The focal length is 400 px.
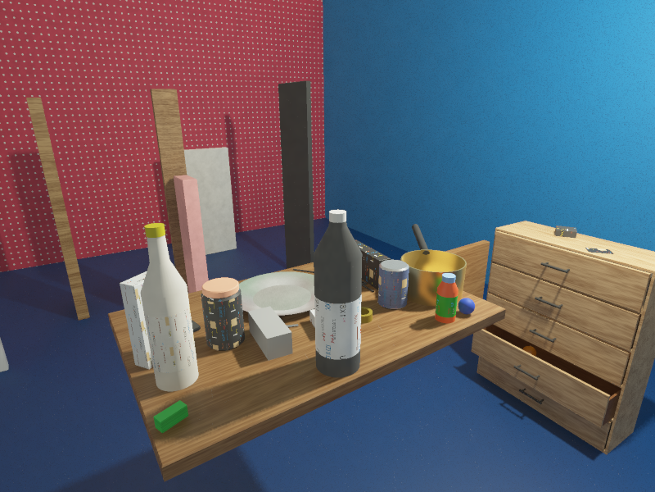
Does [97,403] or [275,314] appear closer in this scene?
[275,314]

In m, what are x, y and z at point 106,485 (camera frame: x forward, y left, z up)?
(1.555, 0.852, -0.918)

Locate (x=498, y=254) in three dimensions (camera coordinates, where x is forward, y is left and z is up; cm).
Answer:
(192.7, -81.4, -4.1)

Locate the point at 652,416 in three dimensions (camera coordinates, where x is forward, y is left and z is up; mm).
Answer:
(1871, -1507, -787)

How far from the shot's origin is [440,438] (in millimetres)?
1758

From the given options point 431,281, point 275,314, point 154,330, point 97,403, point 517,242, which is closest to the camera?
point 154,330

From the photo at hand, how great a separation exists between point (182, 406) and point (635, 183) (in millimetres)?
2628

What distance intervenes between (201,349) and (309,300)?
12.23 inches

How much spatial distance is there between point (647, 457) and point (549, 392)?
16.93 inches

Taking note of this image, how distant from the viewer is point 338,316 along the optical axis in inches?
28.46

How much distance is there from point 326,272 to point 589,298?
138.5 centimetres

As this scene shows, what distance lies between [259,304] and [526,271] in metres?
1.321

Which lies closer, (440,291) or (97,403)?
(440,291)

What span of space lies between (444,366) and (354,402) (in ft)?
1.937

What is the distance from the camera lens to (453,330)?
36.37 inches

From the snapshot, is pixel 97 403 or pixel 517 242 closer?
pixel 517 242

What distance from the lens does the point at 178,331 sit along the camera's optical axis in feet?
2.311

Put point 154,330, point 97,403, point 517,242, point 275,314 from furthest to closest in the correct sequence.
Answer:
point 97,403 → point 517,242 → point 275,314 → point 154,330

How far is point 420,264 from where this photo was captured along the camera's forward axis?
117.0cm

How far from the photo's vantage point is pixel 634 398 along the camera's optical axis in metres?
1.656

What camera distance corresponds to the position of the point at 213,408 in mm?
689

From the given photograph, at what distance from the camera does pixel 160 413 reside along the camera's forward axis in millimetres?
648

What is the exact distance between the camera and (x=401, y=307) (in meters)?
1.018
